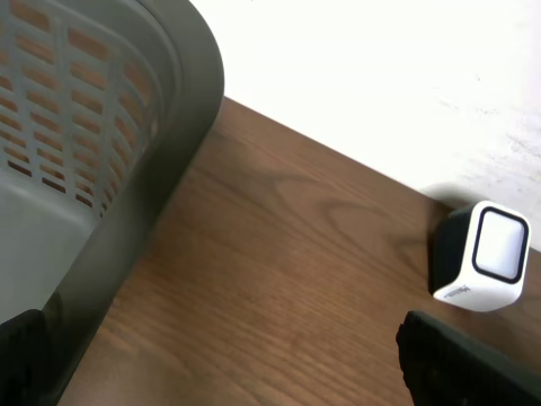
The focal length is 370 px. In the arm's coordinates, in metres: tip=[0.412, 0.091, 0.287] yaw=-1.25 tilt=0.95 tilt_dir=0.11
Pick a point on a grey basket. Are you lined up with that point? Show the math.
Grey basket: pixel (27, 97)
Spot straight below the gripper: (129, 370)
Offset right in the image: about -0.104 m
Offset up in the image: about 0.167 m
Image right, in the arm's axes = (cos(yaw), sin(yaw)) = (cos(-1.25), sin(-1.25)) = (0.315, -0.949)
Image up, in the arm's axes = (-sin(yaw), cos(yaw)) = (0.949, 0.315)
Move = offset right * image right + offset up * image up = -0.104 * (0.315, -0.949) + 0.167 * (0.949, 0.315) = (0.126, 0.151) m
Goal = tip + move = (0.412, 0.091) + (0.126, 0.151) = (0.538, 0.242) m
Distance to move = sqrt(0.126^2 + 0.151^2) = 0.197 m
Lined up (within 0.02 m)? 0.197 >= 0.02, so no
